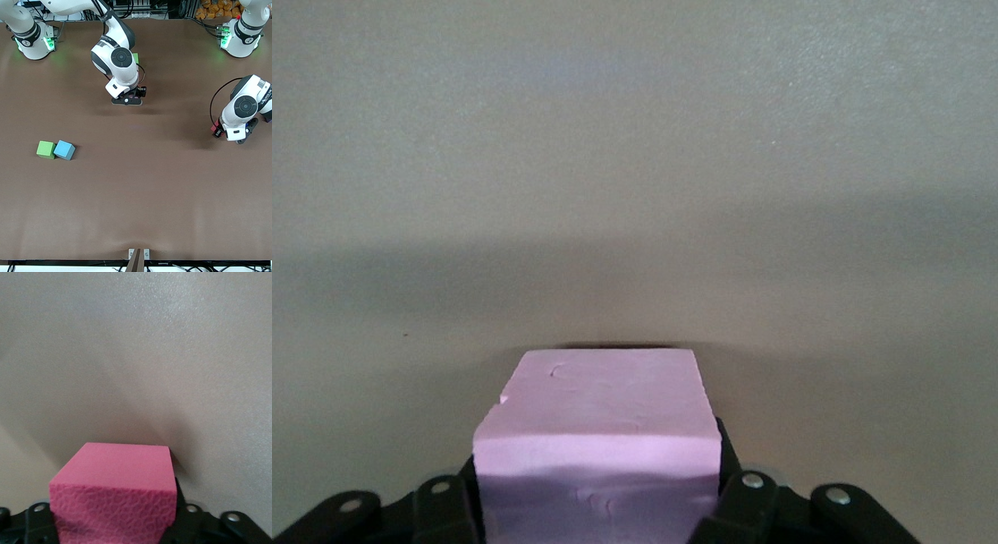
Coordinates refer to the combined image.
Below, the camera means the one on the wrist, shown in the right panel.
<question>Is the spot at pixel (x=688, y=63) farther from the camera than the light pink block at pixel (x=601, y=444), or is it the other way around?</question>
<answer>Comparing the spot at pixel (x=688, y=63) with the light pink block at pixel (x=601, y=444), the object at greater depth is the spot at pixel (x=688, y=63).</answer>
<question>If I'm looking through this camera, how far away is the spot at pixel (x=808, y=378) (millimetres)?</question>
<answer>The spot at pixel (x=808, y=378) is at a depth of 181 millimetres.</answer>
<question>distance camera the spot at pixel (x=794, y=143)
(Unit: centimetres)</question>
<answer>Measured from the camera, the spot at pixel (x=794, y=143) is 15.9 centimetres away.</answer>
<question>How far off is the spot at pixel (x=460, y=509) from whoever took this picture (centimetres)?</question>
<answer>The distance from the camera to the spot at pixel (x=460, y=509) is 9.9 centimetres.</answer>
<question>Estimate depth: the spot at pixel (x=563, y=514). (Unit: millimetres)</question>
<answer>From the viewpoint of this photo, the spot at pixel (x=563, y=514) is 112 millimetres away.</answer>
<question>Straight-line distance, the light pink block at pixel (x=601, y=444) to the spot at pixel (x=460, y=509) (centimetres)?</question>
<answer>The distance of the light pink block at pixel (x=601, y=444) from the spot at pixel (x=460, y=509) is about 3.5 centimetres.</answer>
